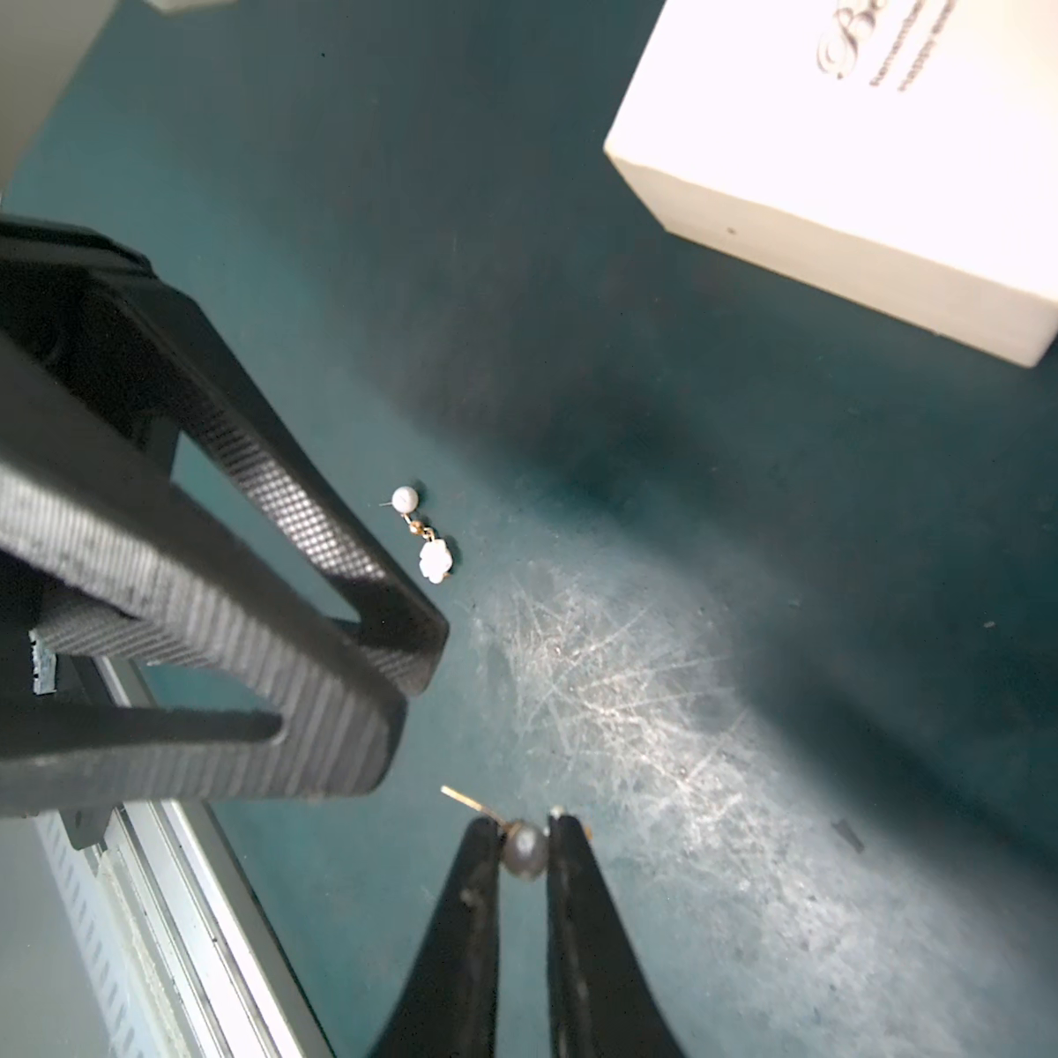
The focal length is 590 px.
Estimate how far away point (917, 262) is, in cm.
9.3
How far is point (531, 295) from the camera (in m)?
0.167
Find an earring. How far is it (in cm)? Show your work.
Position in the image: (437, 556)
Edge pixels: (397, 488), (445, 578)
Span in pixels = sqrt((445 - 397)^2 + (578 - 488)^2) = 102 px
Actual span ≈ 3.1 cm
Depth = focal length * actual span / span in pixels = 590 * 3.1 / 102 = 17.9 cm
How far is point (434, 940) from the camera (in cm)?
7.3
